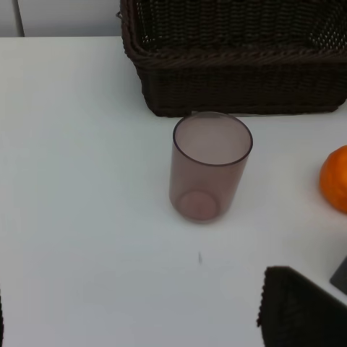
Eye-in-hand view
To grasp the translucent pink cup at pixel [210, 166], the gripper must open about 6 cm.
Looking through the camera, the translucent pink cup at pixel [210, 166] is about 36 cm away.
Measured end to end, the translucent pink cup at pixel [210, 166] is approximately 11 cm.
